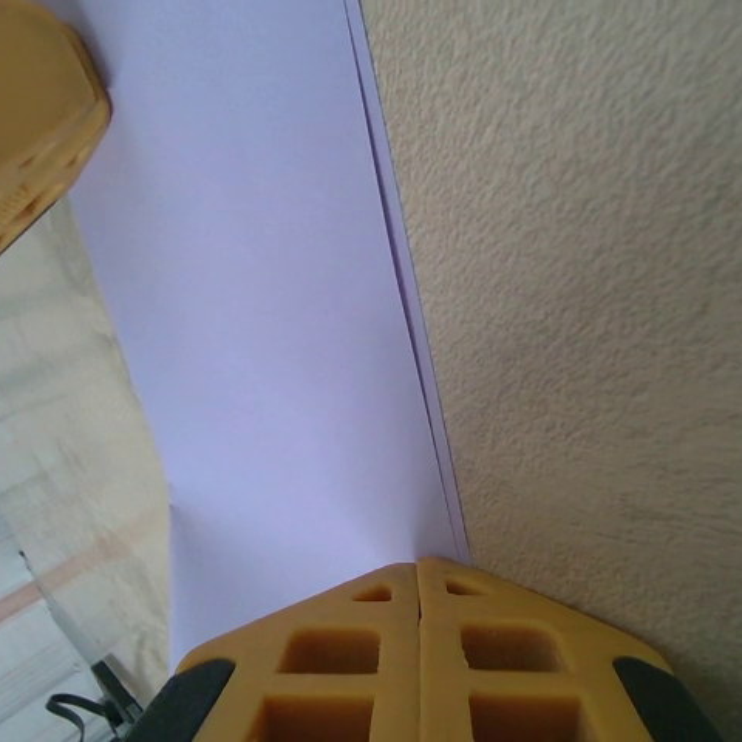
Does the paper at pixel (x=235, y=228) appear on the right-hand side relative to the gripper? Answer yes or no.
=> no
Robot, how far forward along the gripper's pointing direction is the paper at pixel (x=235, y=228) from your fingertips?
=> It's 1.8 cm.
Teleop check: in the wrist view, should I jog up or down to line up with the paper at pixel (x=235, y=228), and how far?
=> Estimate: 5.1 cm up.
